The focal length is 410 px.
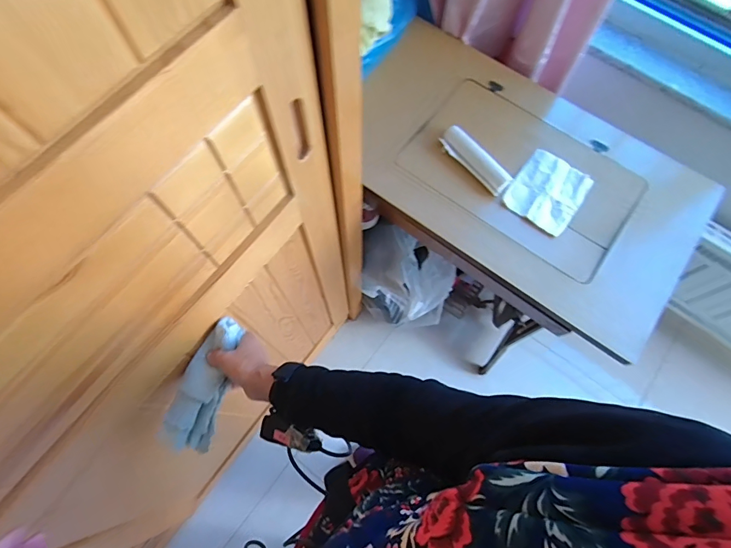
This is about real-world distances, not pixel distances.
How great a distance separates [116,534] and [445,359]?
0.984 m

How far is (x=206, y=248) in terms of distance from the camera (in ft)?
1.559

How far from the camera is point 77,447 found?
513mm

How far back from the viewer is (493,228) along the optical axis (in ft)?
2.484

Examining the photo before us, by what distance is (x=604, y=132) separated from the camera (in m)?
0.834

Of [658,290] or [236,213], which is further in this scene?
[658,290]

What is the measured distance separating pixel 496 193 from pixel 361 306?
2.196 feet

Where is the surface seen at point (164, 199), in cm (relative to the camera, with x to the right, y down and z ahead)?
(-18.1, -6.8, 37.4)

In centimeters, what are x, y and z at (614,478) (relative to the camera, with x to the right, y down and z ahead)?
(10.3, 8.4, 17.0)

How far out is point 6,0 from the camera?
20.6 cm

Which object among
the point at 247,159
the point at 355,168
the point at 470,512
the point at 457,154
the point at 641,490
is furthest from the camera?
the point at 457,154

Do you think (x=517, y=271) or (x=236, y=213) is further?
(x=517, y=271)

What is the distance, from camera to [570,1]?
2.484ft

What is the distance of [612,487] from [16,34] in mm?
358

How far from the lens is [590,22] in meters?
0.774

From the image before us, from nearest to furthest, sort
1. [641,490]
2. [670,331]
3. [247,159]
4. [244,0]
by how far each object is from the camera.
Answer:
[641,490] < [244,0] < [247,159] < [670,331]

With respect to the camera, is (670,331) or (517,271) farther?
(670,331)

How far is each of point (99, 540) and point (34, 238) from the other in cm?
93.2

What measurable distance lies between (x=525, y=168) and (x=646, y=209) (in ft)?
0.793

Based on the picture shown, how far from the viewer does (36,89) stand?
23.9 cm

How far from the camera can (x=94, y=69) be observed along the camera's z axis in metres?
0.259

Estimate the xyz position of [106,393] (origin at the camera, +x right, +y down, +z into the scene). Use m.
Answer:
(-0.308, 0.142, 0.492)

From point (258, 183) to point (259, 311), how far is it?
0.961ft
